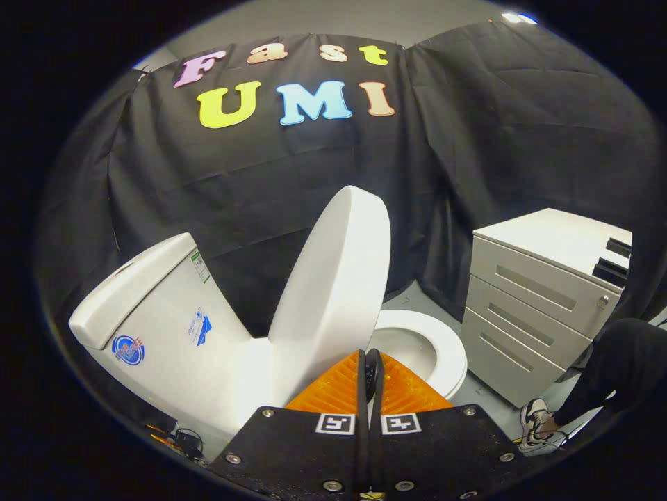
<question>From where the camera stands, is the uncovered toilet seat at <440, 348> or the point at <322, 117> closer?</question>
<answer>Between the uncovered toilet seat at <440, 348> and the point at <322, 117>, the one more in the foreground is the uncovered toilet seat at <440, 348>.</answer>
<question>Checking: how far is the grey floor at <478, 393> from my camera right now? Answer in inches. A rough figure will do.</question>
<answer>The distance between the lens and the grey floor at <478, 393> is 19 inches.</answer>
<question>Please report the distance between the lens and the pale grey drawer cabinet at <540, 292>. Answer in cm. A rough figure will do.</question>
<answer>The depth of the pale grey drawer cabinet at <540, 292> is 28 centimeters.</answer>
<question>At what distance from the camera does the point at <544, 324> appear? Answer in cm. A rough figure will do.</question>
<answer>Along the camera's viewing axis, the point at <544, 324> is 27 centimeters out.</answer>
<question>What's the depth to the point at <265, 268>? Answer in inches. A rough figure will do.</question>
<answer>From the lens, the point at <265, 268> is about 39 inches away.</answer>
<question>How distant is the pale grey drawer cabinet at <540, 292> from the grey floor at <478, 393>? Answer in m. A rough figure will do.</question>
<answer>A string stretched from the grey floor at <478, 393> to the pale grey drawer cabinet at <540, 292> would measure 0.48 meters.</answer>
